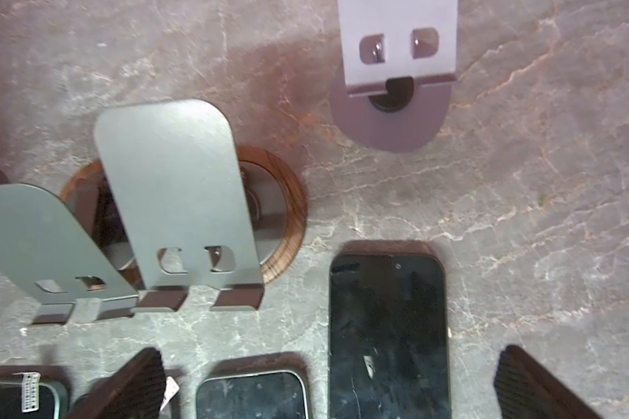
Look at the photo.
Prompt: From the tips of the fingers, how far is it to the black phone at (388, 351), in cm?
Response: 13.1

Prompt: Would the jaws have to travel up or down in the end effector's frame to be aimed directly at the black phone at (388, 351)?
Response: down

